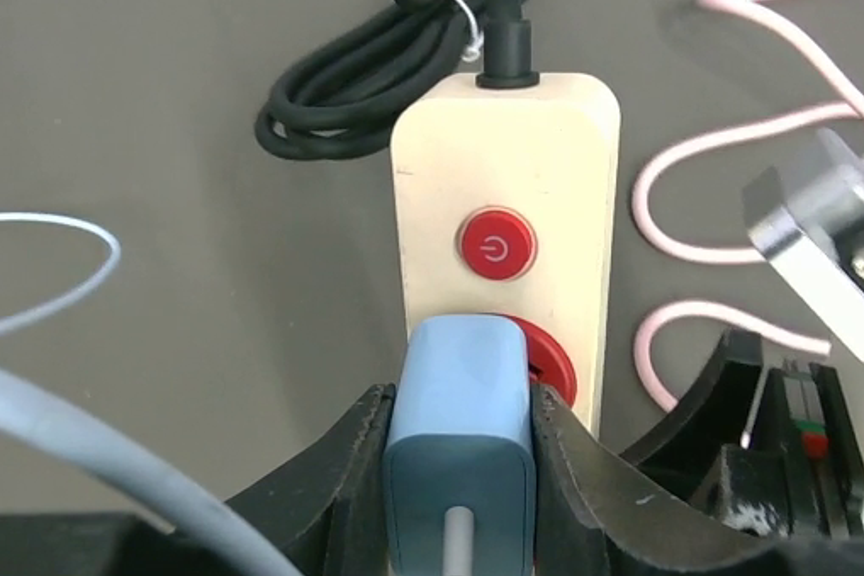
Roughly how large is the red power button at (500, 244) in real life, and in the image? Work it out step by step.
True size ≈ 1.7 cm
Opposite edges: (459, 244), (535, 244)
Apparent size = 535 − 459 = 76 px
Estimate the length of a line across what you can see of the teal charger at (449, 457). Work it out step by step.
True size ≈ 2.6 cm
Opposite edges: (384, 457), (532, 457)
Apparent size = 532 − 384 = 148 px
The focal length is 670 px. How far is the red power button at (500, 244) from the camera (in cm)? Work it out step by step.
Depth = focal length × true size / apparent size = 670 × 1.7 / 76 = 15.0 cm
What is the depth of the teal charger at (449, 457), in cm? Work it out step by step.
Depth = focal length × true size / apparent size = 670 × 2.6 / 148 = 11.8 cm
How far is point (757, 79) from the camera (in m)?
0.36
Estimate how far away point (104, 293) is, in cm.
27.2
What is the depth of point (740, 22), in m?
0.36
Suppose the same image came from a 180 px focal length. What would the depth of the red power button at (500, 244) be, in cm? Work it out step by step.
Depth = focal length × true size / apparent size = 180 × 1.7 / 76 = 4.0 cm
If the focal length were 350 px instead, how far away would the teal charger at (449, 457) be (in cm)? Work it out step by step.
Depth = focal length × true size / apparent size = 350 × 2.6 / 148 = 6.1 cm
